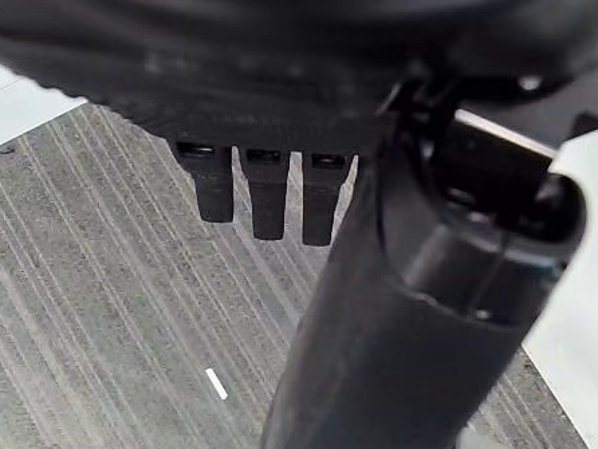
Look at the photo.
Distance between the surface at (73, 260) and the surface at (183, 413) please
Reply in plain English. -> Close to 28.6 cm.
Distance between the surface at (305, 123) and the surface at (550, 412) please
Reply in plain English. -> Close to 73.6 cm.
Distance between the surface at (256, 186) and the surface at (578, 347) please
Reply in plain English. -> Close to 54.8 cm.
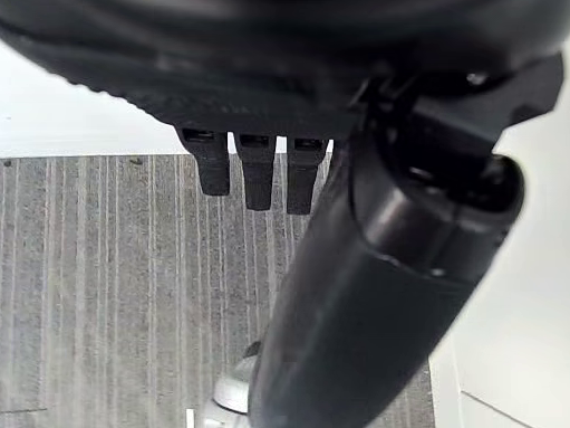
Distance between the surface at (81, 176) and the surface at (229, 359) please
Reply in plain English. -> Close to 42.1 cm.
Distance between the surface at (472, 349) and the surface at (258, 205) please
Reply in plain English. -> Close to 48.7 cm.
Distance between the surface at (8, 206) and the surface at (542, 332) please
Reply in plain English. -> Close to 82.9 cm.
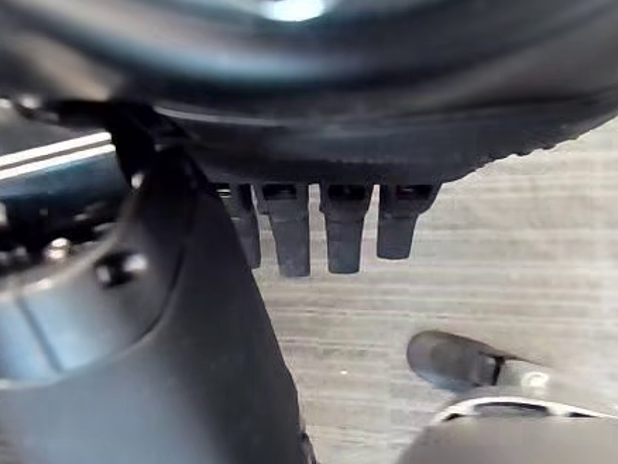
Distance between the surface at (332, 402) and the surface at (306, 126) please
Reply in plain English. -> Close to 61.4 cm.
Distance between the surface at (415, 301) and the surface at (181, 426) please
Reply in plain English. -> Close to 57.3 cm.
Distance between the surface at (230, 21) and the surface at (202, 182) please
Reply in plain English. -> Close to 2.8 cm.
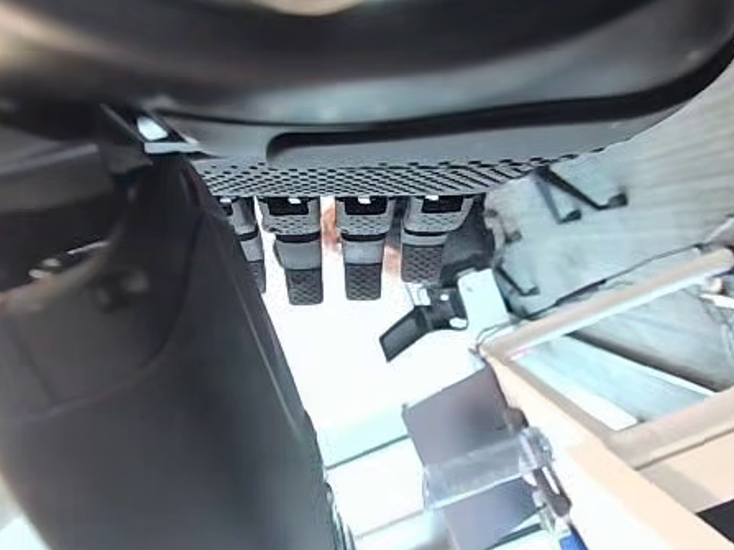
Distance between the surface at (256, 143) and the surface at (25, 493) please
Reply in plain English. -> Close to 5.2 cm.
Distance between the surface at (140, 435) and the surface at (215, 506) please
Reply in plain English. -> Close to 1.6 cm.
Distance between the surface at (169, 309) and the surface at (567, 123) please
Reply in plain English. -> Close to 5.4 cm.
